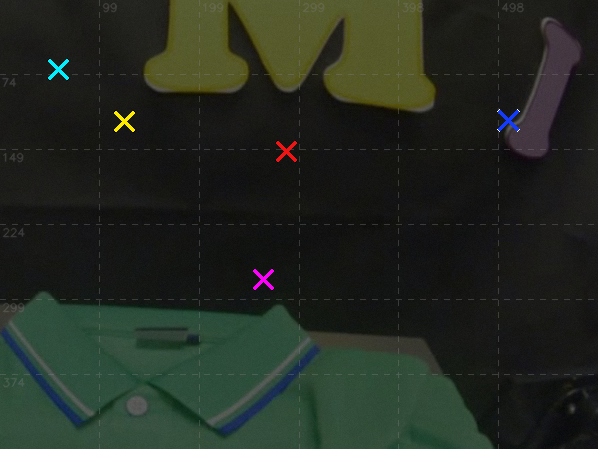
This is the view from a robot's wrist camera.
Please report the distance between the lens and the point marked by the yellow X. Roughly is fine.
493 millimetres
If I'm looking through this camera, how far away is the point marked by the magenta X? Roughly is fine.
646 millimetres
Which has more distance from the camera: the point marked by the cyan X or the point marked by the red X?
the point marked by the red X
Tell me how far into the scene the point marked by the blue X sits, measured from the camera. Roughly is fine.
635 millimetres
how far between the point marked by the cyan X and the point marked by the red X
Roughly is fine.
294 millimetres
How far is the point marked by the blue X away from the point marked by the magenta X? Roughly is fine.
485 millimetres
